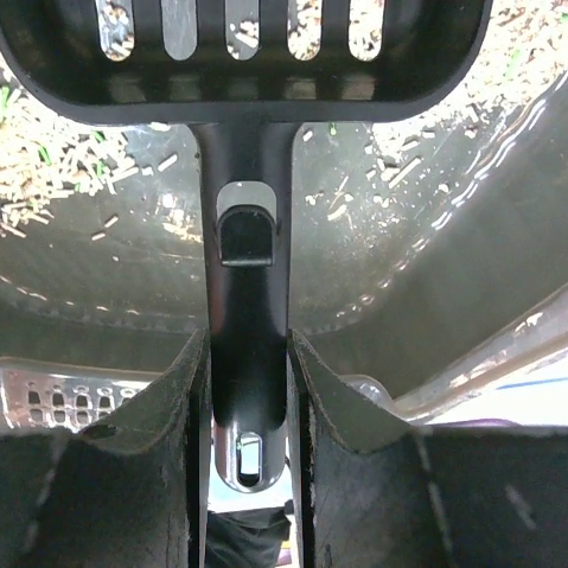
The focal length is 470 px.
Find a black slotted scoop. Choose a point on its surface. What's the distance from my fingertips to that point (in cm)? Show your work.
Where the fingertips would meet: pixel (249, 341), depth ≈ 14.9 cm
Black slotted scoop: pixel (243, 108), depth ≈ 9.5 cm
Forward = object depth - fingertip depth = 9.5 - 14.9 = -5.4 cm
Right of the fingertips ≈ 0.0 cm
Down from the fingertips ≈ -5.4 cm
Straight-line distance = √(forward² + right² + down²) = √((-5.4)² + 0.0² + (-5.4)²) = 7.6 cm
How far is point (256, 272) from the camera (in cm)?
11.8
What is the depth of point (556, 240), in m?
0.167
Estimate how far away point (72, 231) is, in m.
0.215
